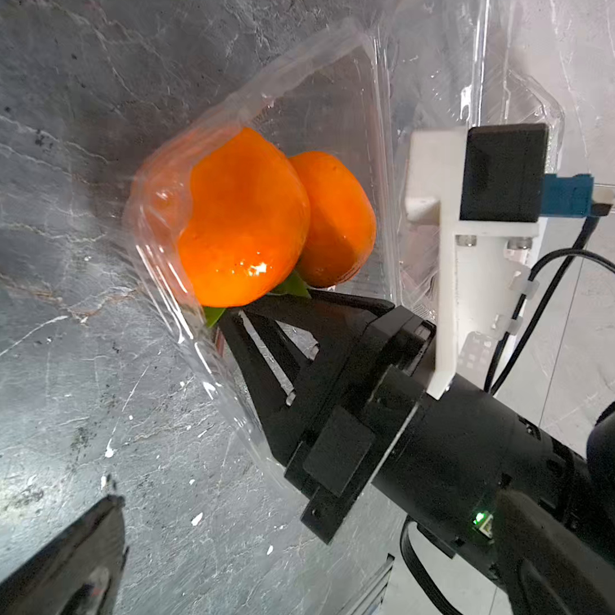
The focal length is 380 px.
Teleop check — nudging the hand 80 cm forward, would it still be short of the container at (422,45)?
no
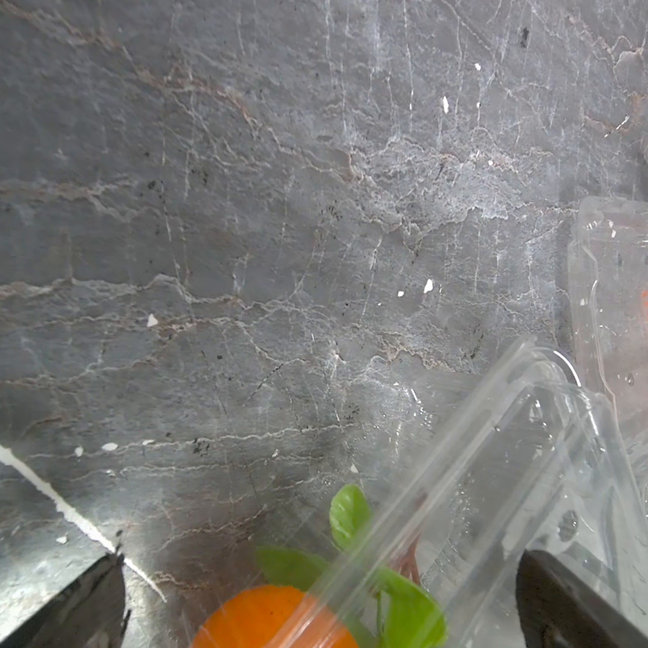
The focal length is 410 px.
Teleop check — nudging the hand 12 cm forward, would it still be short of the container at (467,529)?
no
